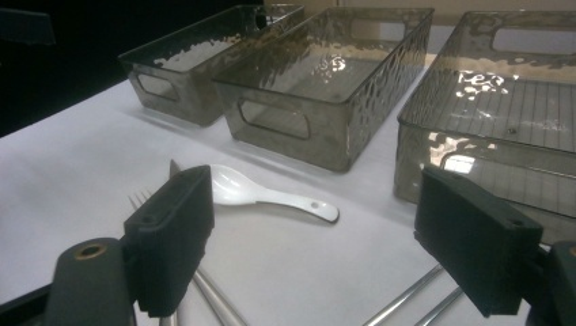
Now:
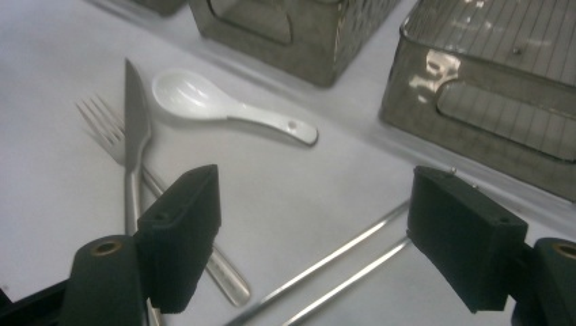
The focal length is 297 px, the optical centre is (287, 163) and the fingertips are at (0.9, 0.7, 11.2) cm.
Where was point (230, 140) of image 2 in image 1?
[259, 222]
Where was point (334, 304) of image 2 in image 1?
out of view
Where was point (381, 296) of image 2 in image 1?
out of view
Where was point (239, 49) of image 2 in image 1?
[265, 147]
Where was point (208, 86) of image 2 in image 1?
[240, 177]
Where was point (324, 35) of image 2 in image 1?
[336, 129]
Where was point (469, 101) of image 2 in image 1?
[475, 172]
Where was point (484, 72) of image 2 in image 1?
[476, 144]
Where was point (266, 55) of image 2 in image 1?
[289, 149]
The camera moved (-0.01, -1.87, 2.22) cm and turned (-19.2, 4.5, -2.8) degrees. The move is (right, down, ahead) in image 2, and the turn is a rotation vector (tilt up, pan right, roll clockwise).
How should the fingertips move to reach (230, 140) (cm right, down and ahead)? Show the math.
Match in image 1: (259, 222)
Lens distortion: small
Corrected for the turn = (259, 222) rotated by (19.2, -4.5, 2.8) degrees = (235, 119)
Parallax in y = 119 − 140 = -21 px
Pixels from centre = 119 − 163 = -44 px
Depth = (focal length × move down − pixels from centre × move ahead) ÷ parallax = (297 × (-1.87) − (-44) × 2.22) ÷ (-21) = (-555.39 − (-97.68)) ÷ (-21) = -457.71 ÷ (-21) = 21.8 cm
Right of the camera = (x − centre x) × depth ÷ focal length = (230 − 287) × 21.8 ÷ 297 = -4.2 cm
Down from the camera = (y − centre y) × depth ÷ focal length = (140 − 163) × 21.8 ÷ 297 = -1.7 cm
Offset = (right, down, depth) − fingertips = (-4.2, -1.7, 21.8) − (0.9, 0.7, 11.2) = (-5.1, -2.4, 10.6) cm
Between the fingers? no
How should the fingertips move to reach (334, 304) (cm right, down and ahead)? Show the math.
Match in image 1: out of view, so can't triangulate
Depth ≈ 16.6 cm
Right of the camera = (x − centre x) × depth ÷ focal length = (334 − 287) × 16.6 ÷ 297 = 2.6 cm
Down from the camera = (y − centre y) × depth ÷ focal length = (304 − 163) × 16.6 ÷ 297 = 7.9 cm
Offset = (right, down, depth) − fingertips = (2.6, 7.9, 16.6) − (0.9, 0.7, 11.2) = (1.7, 7.2, 5.4) cm
Between the fingers? no
